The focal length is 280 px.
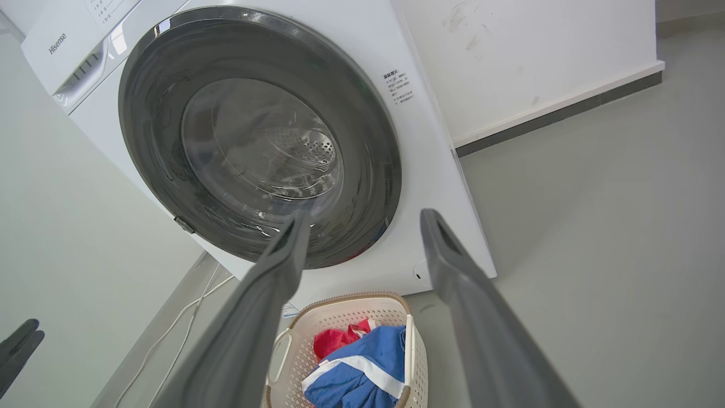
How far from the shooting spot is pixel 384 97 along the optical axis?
405 millimetres

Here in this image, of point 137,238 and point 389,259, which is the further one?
point 137,238

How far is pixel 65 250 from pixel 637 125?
189.4 centimetres

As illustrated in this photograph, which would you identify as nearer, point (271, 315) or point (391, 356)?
point (271, 315)

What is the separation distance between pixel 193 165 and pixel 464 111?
33.60 inches

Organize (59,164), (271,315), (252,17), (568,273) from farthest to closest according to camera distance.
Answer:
1. (59,164)
2. (568,273)
3. (252,17)
4. (271,315)

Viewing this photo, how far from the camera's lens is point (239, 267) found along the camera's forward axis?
0.697 metres

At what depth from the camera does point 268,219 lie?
2.019ft

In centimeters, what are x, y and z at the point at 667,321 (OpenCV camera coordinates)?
(51.2, 19.9, 43.5)

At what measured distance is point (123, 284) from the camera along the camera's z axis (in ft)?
3.568

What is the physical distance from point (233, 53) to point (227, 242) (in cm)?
38.4

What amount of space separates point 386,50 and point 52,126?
1.306 m

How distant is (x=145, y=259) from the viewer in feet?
3.884

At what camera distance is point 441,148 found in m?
0.442

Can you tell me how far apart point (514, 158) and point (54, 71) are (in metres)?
1.152

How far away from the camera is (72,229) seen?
0.977 meters

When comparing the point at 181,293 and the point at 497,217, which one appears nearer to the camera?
the point at 497,217

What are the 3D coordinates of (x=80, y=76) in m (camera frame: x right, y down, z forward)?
(-0.469, -0.210, 0.448)

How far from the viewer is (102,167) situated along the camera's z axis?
3.609 ft

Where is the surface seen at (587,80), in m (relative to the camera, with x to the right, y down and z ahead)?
(0.737, -0.392, 0.878)

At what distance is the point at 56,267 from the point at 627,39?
1.995m

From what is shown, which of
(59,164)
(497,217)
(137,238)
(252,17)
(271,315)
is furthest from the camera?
(137,238)

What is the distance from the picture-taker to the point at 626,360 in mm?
427
